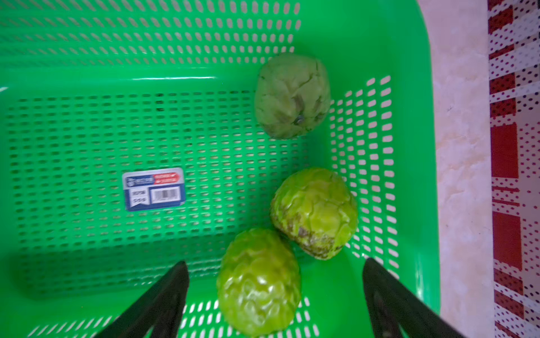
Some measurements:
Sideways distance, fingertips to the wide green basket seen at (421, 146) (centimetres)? right by 8.9cm
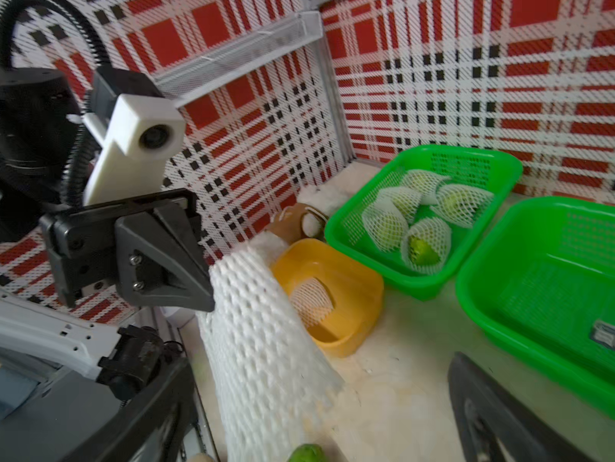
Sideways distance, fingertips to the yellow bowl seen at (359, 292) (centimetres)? right by 8.5cm
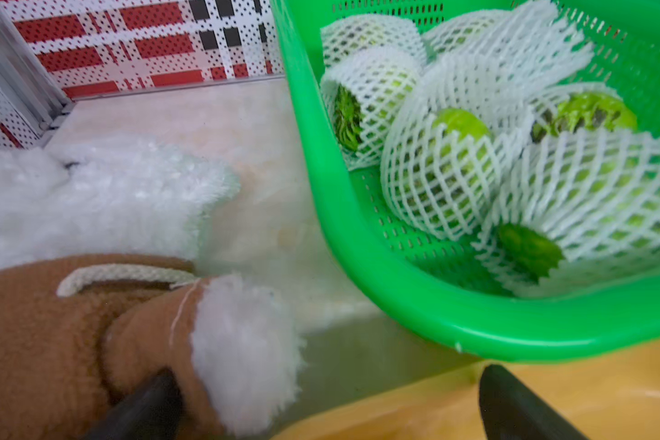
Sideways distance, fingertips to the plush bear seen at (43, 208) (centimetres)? left by 12.0cm
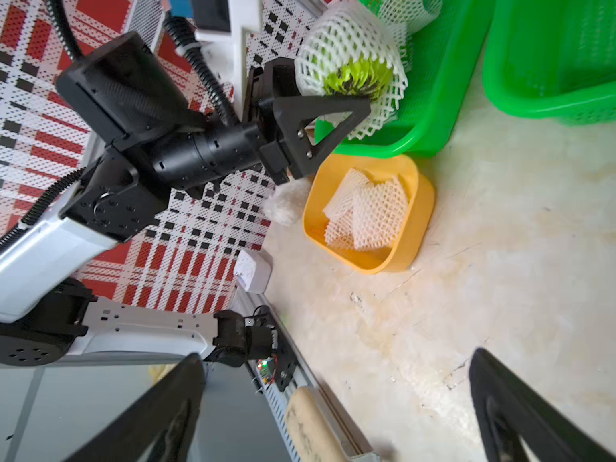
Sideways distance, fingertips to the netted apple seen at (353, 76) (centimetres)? right by 1.6cm
